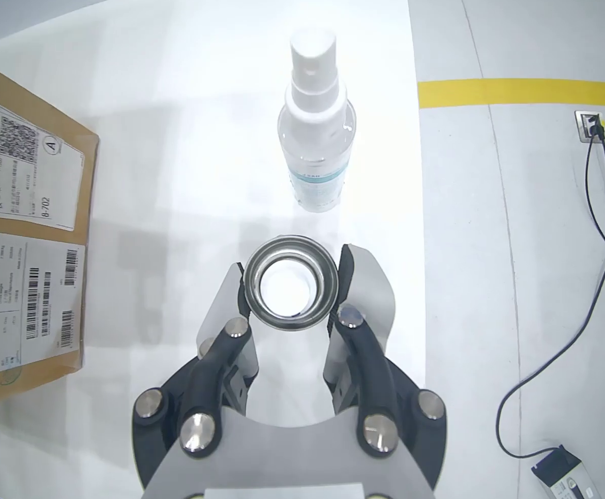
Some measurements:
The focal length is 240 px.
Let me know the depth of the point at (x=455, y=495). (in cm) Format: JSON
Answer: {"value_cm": 66.6}
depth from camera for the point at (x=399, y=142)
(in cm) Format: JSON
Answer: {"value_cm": 21.4}
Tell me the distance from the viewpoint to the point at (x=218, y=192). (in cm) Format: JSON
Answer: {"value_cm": 22.4}
